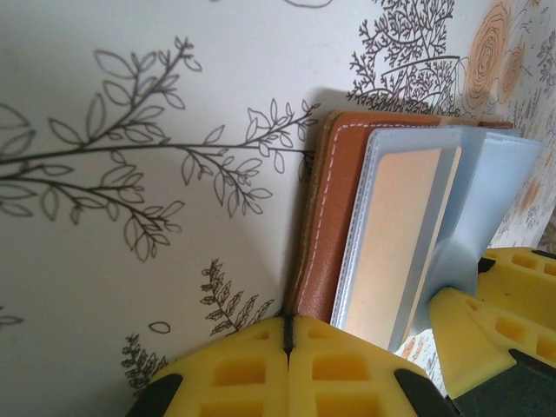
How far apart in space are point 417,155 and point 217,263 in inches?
2.56

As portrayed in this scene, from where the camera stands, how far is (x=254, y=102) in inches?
2.47

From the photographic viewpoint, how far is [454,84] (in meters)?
0.123

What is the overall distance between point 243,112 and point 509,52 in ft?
0.503

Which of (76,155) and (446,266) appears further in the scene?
(446,266)

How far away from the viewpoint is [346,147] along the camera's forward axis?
0.255ft

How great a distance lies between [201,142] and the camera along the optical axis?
5.8 cm

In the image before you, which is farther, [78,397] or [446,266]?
[446,266]

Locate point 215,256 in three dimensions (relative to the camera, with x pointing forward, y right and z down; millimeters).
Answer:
(69, -13, 10)

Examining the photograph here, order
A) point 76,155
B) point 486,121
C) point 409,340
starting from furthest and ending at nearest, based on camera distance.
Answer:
point 409,340, point 486,121, point 76,155

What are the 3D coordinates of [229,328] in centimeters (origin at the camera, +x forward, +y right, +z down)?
(8.0, -1.2, 2.8)

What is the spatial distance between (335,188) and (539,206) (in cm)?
48.5

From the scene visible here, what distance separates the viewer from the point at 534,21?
0.164 metres

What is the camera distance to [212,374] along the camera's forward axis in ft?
0.217

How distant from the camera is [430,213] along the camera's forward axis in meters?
0.118

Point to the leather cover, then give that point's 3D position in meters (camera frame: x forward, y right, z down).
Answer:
(343, 200), at (0.084, 0.015, -0.002)

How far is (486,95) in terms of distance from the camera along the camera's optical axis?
0.152 m

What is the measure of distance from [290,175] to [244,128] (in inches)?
0.70
